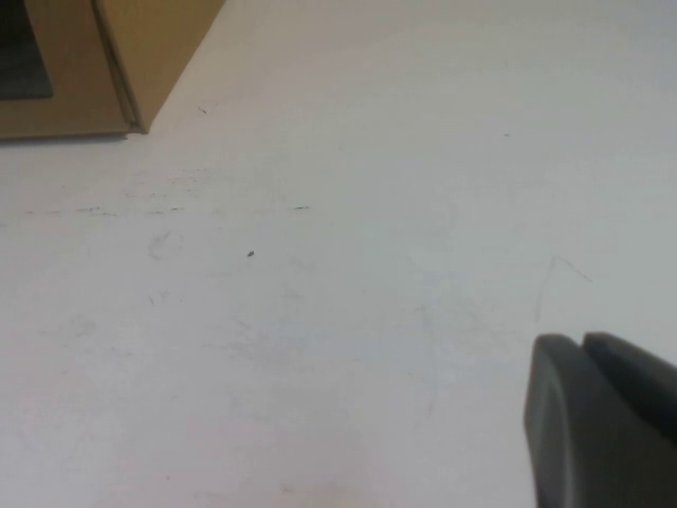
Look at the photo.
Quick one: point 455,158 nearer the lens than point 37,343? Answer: no
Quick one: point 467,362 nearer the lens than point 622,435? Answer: no
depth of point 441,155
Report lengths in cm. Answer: 30
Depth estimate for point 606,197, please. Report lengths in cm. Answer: 26
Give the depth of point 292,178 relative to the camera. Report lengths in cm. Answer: 29
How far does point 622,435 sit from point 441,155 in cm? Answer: 24
